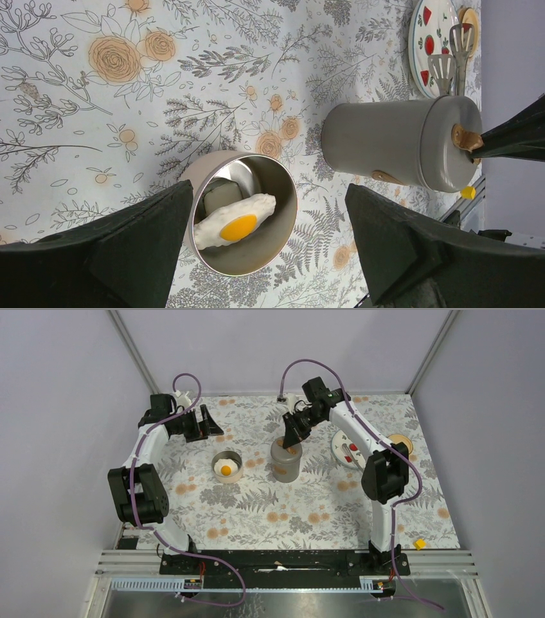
Check: the fried egg seen at 234,219 lies to the left of the end effector? Return JSON.
Answer:
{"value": true}
How far does the hand have to reach forward to get level with the fried egg seen at 234,219? Use centimetres. Return JSON.
Answer:
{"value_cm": 3.9}
